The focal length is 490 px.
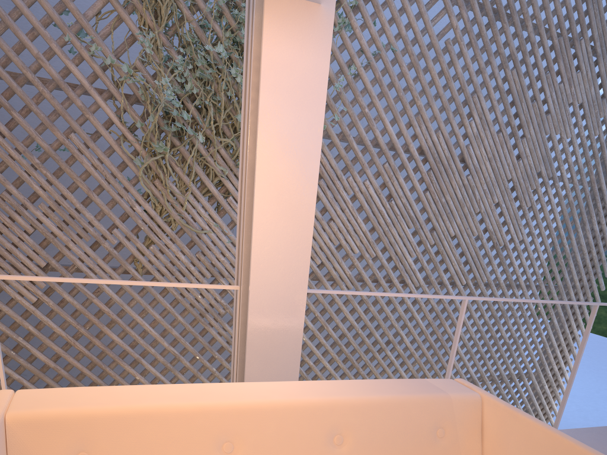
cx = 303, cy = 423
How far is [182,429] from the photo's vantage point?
2.81ft

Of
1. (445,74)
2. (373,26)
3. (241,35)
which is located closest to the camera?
(241,35)

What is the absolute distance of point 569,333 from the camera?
13.9 ft

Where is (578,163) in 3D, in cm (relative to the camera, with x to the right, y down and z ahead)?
(199, -188, 352)

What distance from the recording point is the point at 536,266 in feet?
12.3

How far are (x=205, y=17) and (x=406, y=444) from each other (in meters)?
2.33

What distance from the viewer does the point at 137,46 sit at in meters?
3.26

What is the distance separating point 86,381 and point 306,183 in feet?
11.3

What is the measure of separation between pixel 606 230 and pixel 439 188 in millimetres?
1776

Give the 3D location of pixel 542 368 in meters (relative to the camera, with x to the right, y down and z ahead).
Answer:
(2.13, -0.49, 4.35)

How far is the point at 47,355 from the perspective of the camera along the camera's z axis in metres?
3.85

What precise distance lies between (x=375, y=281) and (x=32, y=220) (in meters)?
2.02

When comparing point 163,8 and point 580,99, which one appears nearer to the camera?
point 163,8

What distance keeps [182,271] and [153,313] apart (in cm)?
27

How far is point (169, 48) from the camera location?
2.19 metres

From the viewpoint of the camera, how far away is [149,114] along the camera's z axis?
230 centimetres

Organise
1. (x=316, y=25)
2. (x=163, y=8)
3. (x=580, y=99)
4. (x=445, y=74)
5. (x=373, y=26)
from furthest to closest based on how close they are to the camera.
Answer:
(x=580, y=99) → (x=445, y=74) → (x=373, y=26) → (x=163, y=8) → (x=316, y=25)

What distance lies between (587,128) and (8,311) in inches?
154

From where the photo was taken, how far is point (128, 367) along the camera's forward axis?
2682 millimetres

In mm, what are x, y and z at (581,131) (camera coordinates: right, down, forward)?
(1948, -2043, 3414)

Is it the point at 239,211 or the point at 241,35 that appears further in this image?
the point at 241,35

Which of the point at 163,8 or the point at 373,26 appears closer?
the point at 163,8

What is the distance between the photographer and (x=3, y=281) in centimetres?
232
